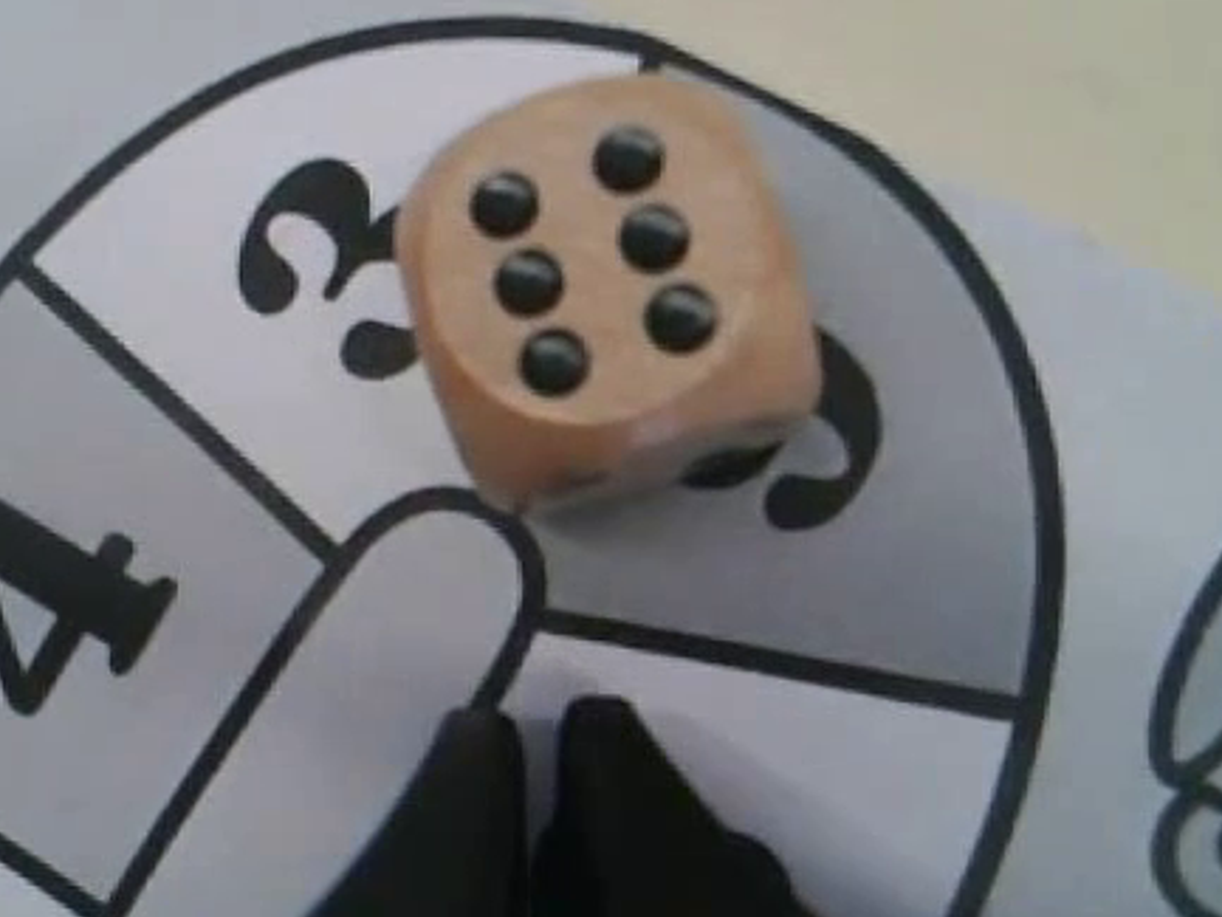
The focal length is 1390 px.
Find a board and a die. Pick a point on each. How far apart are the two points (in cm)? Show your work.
Board: at (63, 593), depth: about 14.0 cm
Die: at (594, 244), depth: about 10.6 cm
Offset across the image: about 5.8 cm
Depth offset = 14.0 - 10.6 = 3.4 cm
Total distance = sqrt(offset across the image^2 + depth offset^2) = sqrt(5.8^2 + 3.4^2) = 6.7 cm
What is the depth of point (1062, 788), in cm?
12.3
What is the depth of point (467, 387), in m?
0.107
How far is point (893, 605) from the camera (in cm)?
12.7
